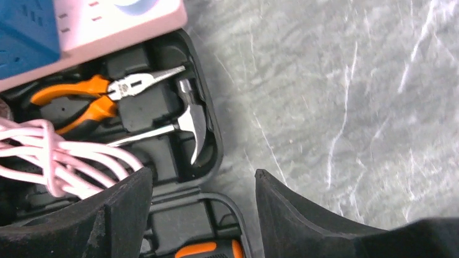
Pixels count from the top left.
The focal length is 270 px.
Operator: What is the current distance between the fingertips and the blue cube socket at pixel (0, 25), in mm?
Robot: 151 millimetres
